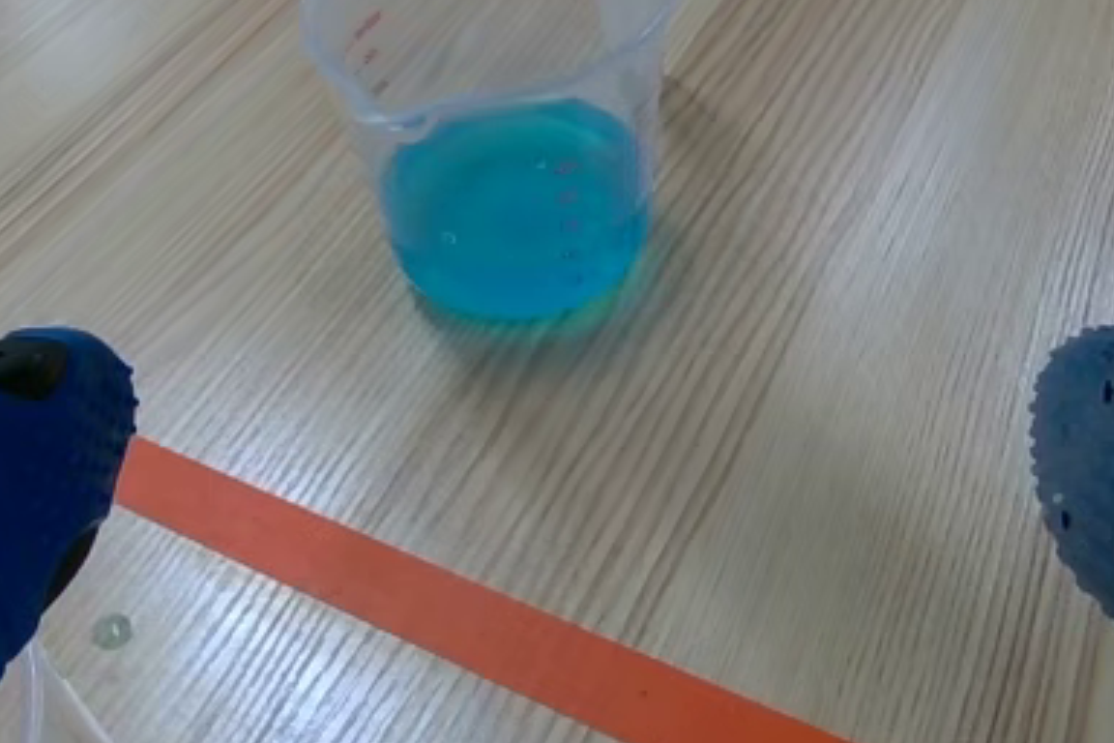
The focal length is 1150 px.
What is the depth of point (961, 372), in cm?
28.9
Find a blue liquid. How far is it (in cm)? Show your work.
Pixel: (514, 207)
Edges: (393, 242), (645, 186)
Size in pixels = √((645 - 393)² + (242 - 186)²) = 258 px
Physical size ≈ 6.8 cm
Depth = focal length · physical size / size in pixels = 1150 · 6.8 / 258 = 30.3 cm
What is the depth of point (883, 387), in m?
0.290
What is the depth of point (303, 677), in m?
0.256
